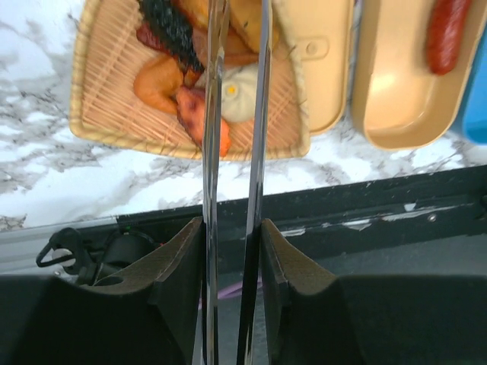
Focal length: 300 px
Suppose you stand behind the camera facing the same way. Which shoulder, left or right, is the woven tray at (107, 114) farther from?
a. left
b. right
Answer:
b.
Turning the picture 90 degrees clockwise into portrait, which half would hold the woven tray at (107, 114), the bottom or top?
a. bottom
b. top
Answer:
b.
